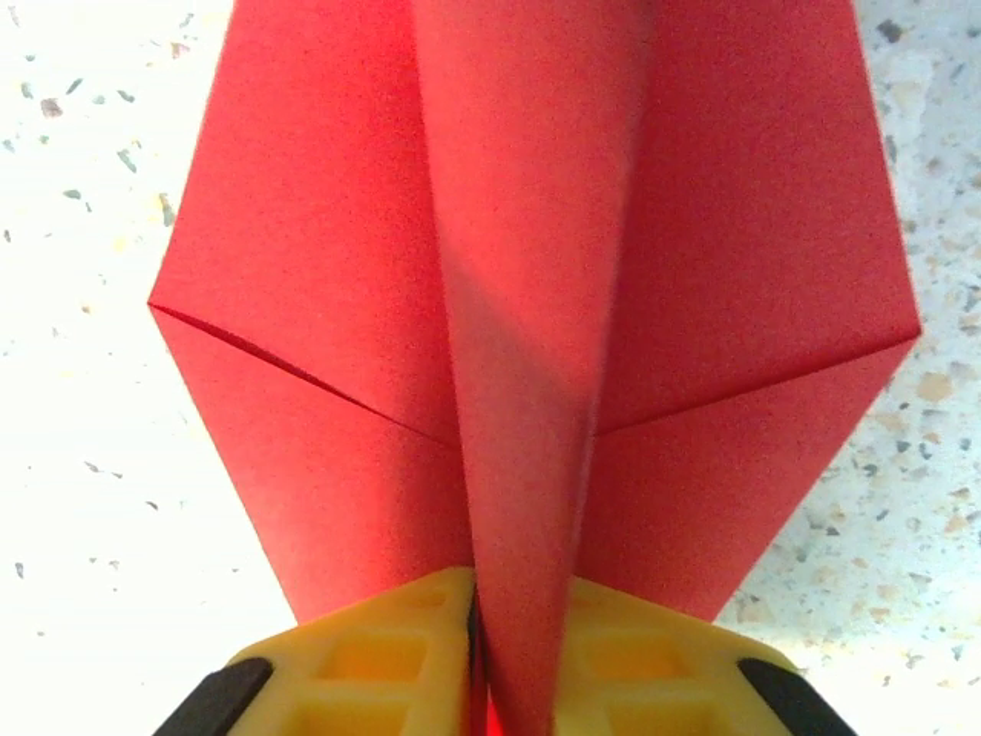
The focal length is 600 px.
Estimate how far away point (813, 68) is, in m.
0.070
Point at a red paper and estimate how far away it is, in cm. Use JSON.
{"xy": [662, 272], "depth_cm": 7.6}
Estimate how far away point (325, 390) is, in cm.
8.6
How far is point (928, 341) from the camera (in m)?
0.079
